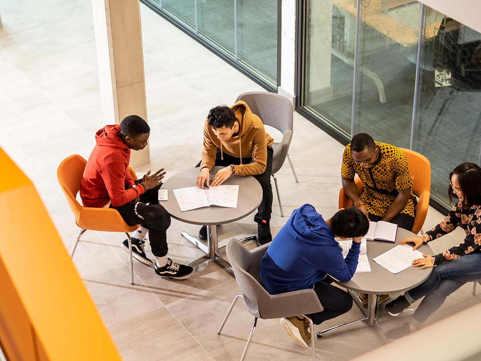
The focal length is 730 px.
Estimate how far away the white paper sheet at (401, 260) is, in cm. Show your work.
Edges: (373, 260), (423, 254)
Actual span ≈ 35.1 cm
Span in the image = √((423 - 373)² + (260 - 254)²) = 50 px
Distance = focal length × actual span / span in the image = 730 × 35.1 / 50 = 512.5 cm
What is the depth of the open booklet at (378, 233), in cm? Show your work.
Edges: (364, 236), (395, 239)
Actual span ≈ 23.1 cm
Span in the image = √((395 - 364)² + (239 - 236)²) = 31 px
Distance = focal length × actual span / span in the image = 730 × 23.1 / 31 = 544.0 cm
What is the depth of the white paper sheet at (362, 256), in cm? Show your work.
Edges: (361, 240), (361, 272)
Actual span ≈ 22.8 cm
Span in the image = 272 - 240 = 32 px
Distance = focal length × actual span / span in the image = 730 × 22.8 / 32 = 520.1 cm
